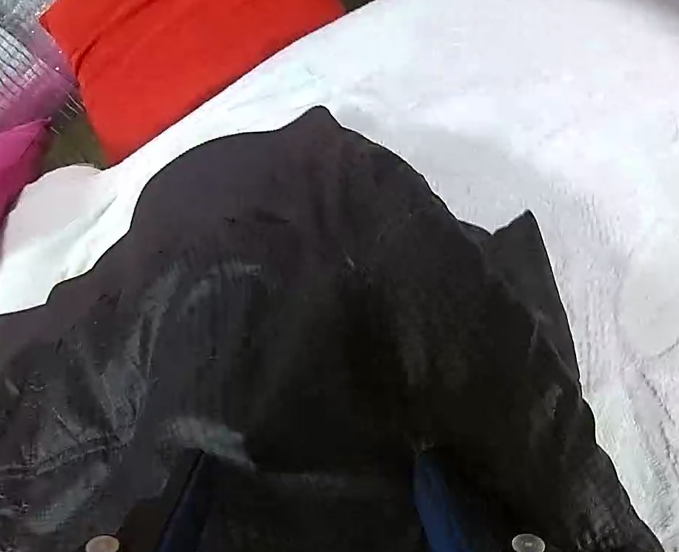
Depth estimate for the spot at pixel x=503, y=550, please.
7.0 cm
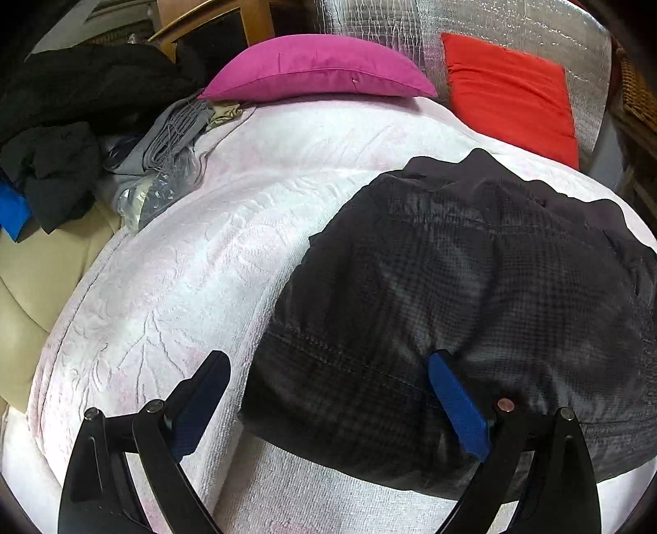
Depth estimate for the spot at pixel x=246, y=403, please.
10.7 cm
